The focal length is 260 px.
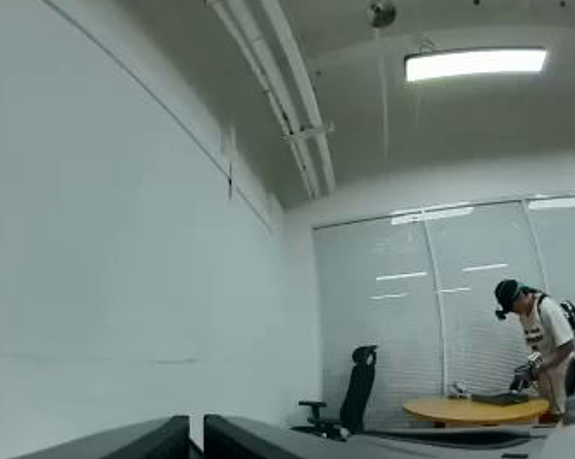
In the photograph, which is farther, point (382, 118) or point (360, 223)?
point (382, 118)

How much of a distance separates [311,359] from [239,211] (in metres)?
1.593

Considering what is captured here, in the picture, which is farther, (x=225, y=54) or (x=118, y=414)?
(x=225, y=54)

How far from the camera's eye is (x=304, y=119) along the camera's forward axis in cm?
215.9

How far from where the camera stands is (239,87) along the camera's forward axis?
2.285 metres

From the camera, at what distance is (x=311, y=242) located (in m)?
2.885

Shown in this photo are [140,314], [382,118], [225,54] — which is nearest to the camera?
[140,314]

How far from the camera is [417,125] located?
317.5cm

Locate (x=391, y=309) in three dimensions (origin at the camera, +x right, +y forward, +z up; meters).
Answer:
(1.004, 2.472, -0.708)

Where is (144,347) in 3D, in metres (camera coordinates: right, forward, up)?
(-0.408, 0.629, -0.342)

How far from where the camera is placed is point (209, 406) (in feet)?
2.966

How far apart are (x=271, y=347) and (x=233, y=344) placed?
718 mm

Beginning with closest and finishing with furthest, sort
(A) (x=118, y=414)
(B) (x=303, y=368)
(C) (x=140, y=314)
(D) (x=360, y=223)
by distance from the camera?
(A) (x=118, y=414) < (C) (x=140, y=314) < (B) (x=303, y=368) < (D) (x=360, y=223)

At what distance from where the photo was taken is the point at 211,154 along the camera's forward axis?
1.417 meters

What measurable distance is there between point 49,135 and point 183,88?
1.006m

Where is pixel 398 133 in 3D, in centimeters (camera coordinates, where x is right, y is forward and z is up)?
(130.1, 318.0, 112.0)

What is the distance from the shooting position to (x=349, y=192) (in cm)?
302.0

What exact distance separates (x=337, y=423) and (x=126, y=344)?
170.7 centimetres

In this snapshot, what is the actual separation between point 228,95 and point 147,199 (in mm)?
1546

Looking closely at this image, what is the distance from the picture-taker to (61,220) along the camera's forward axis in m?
0.461

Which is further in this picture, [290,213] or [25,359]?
[290,213]

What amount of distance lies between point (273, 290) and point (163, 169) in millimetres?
1451

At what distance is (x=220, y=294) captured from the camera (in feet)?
3.898
